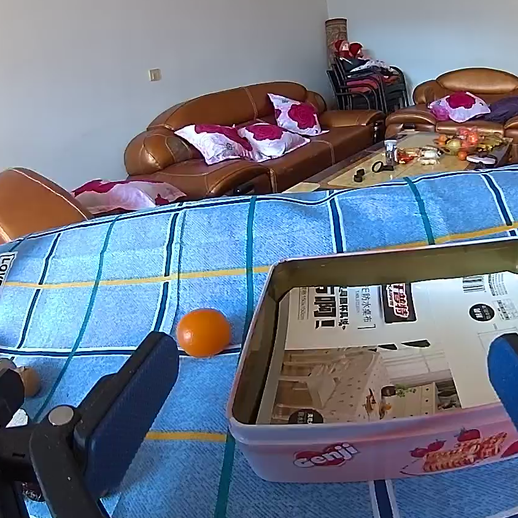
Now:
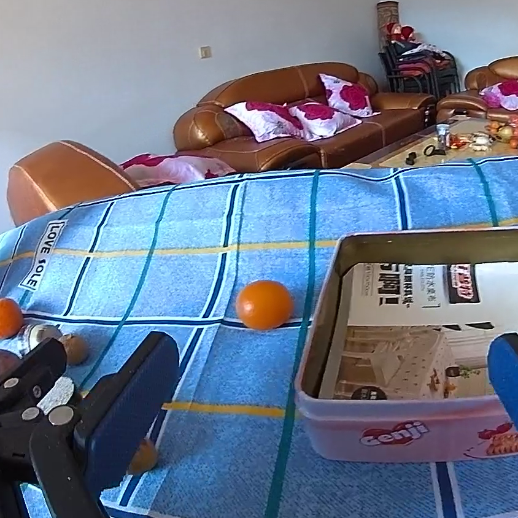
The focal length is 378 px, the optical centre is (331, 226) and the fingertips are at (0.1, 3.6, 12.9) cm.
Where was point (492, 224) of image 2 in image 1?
[428, 242]
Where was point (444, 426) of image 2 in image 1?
[380, 446]
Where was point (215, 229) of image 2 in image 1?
[156, 259]
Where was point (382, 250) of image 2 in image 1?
[316, 274]
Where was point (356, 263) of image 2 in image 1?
[292, 288]
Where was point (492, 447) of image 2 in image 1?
[427, 464]
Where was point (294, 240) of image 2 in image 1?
[232, 267]
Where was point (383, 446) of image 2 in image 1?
[318, 467]
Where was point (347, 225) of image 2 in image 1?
[282, 250]
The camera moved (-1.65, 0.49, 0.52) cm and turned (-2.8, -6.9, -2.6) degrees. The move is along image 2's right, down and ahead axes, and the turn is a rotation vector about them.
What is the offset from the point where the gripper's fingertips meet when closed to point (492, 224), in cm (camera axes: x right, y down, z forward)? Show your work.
Match in image 1: (428, 242)
Lens distortion: too large to triangulate
Estimated depth ≈ 30.2 cm
Right of the camera ≈ 13.8 cm
Down from the camera ≈ -0.1 cm
From the fingertips = (right, down, depth) − fingertips = (13.8, -0.1, 30.2) − (0.1, 3.6, 12.9) = (13.7, -3.7, 17.3) cm
Is that point where the fingertips would close? no
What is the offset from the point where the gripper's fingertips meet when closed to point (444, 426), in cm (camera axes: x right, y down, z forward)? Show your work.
Match in image 1: (380, 446)
Lens distortion: too large to triangulate
Estimated depth ≈ 13.7 cm
Right of the camera ≈ 4.7 cm
Down from the camera ≈ 8.4 cm
From the fingertips = (right, down, depth) − fingertips = (4.7, 8.4, 13.7) − (0.1, 3.6, 12.9) = (4.6, 4.8, 0.8) cm
Is that point where the fingertips would close? no
